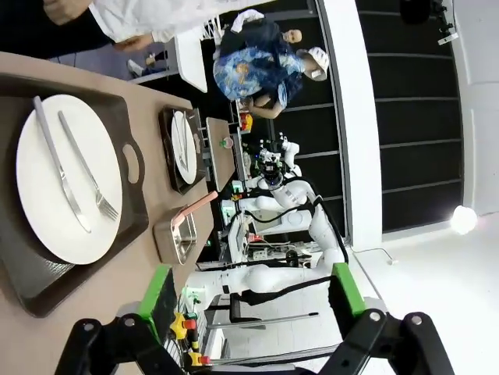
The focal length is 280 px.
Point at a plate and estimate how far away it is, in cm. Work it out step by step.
Position in the image: (182, 141)
Edge pixels: (177, 111), (190, 184)
Span in pixels = sqrt((190 - 177)^2 + (184 - 111)^2) = 74 px
Real span ≈ 25.8 cm
Depth = focal length * real span / span in pixels = 280 * 25.8 / 74 = 97.6 cm
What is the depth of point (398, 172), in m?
4.794
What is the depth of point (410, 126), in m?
4.544
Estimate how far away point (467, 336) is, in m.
2.272
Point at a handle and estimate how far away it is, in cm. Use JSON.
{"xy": [39, 107], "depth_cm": 28.8}
